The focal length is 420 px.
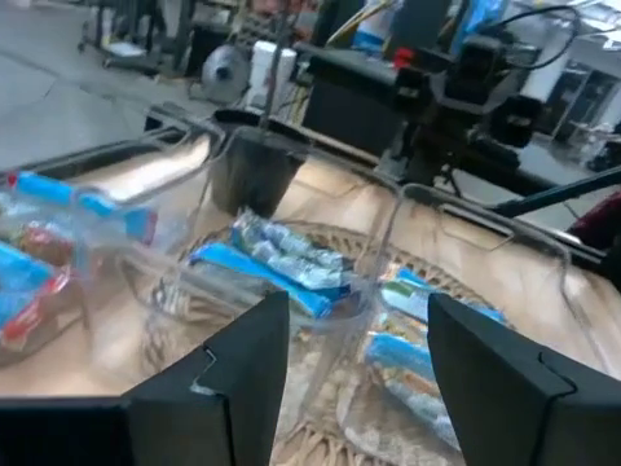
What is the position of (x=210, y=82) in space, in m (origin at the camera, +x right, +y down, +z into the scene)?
(-0.704, -1.062, 2.968)

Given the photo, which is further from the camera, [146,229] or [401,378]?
[146,229]

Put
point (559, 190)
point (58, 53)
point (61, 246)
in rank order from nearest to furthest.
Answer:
point (61, 246) < point (559, 190) < point (58, 53)

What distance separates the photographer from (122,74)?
2928 millimetres

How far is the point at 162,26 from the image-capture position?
3.20 m

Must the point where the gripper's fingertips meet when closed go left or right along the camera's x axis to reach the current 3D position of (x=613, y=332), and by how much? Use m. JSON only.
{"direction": "right", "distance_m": 0.328}

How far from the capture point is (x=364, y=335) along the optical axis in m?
0.30

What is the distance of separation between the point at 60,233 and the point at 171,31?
11.126 feet

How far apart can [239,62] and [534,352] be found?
308.6 cm

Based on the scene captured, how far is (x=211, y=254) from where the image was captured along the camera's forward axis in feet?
1.08

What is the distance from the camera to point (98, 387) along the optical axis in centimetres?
22.2

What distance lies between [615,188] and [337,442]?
712mm

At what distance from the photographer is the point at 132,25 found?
10.555ft

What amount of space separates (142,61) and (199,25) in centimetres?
54.0

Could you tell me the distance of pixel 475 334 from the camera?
0.256ft

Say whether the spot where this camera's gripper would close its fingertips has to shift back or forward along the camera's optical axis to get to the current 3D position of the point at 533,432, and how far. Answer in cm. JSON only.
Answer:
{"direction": "back", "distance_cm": 4.9}

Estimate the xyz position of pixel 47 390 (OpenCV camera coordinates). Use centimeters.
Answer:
(-13.4, 8.0, 21.4)

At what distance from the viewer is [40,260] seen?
27.0cm

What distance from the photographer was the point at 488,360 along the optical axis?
73 millimetres

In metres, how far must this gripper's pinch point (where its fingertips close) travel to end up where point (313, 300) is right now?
0.21

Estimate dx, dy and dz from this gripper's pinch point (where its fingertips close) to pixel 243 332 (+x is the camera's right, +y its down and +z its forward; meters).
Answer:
(-0.025, -0.001, -0.029)

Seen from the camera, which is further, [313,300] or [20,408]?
[313,300]

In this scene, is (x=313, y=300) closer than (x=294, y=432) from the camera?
No

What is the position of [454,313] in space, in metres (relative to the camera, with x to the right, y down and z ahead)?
(0.031, 0.017, 0.089)

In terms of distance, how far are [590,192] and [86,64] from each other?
3188mm

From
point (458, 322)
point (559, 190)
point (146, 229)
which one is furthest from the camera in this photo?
point (559, 190)

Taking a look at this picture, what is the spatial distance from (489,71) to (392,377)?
439mm
